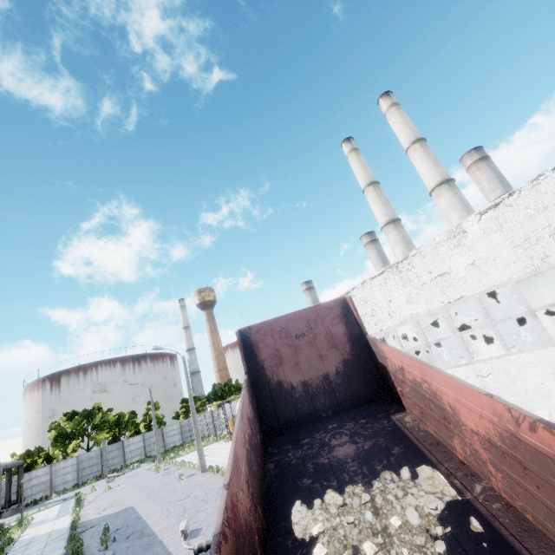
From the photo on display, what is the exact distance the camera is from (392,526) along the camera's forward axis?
3330 mm

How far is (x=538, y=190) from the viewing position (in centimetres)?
934

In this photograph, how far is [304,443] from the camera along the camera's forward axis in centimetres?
552

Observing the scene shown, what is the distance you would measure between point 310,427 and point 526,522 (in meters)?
3.65

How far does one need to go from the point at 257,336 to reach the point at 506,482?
514cm

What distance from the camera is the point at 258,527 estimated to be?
11.6ft

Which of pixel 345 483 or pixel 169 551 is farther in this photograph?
pixel 169 551

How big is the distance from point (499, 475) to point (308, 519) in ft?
8.04

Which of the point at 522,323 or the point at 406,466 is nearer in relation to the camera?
the point at 406,466

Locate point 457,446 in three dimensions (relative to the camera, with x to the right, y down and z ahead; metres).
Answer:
(2.60, 2.44, 4.02)

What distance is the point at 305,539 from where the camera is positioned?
354 cm

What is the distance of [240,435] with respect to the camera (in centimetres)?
404

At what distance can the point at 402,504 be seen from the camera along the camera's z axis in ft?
11.7

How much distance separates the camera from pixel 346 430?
217 inches

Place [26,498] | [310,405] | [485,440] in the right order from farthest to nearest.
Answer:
1. [26,498]
2. [310,405]
3. [485,440]

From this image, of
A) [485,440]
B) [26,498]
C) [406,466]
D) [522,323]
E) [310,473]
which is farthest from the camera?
[26,498]

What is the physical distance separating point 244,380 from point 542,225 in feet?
35.8

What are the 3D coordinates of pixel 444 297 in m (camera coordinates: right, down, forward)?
(7.16, 0.87, 11.90)

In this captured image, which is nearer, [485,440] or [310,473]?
[485,440]

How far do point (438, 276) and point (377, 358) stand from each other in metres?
7.65

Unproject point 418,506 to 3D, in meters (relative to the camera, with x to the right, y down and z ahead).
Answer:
(1.77, 2.87, 3.49)

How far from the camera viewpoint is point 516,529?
9.66ft

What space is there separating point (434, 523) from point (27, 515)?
41.0 m
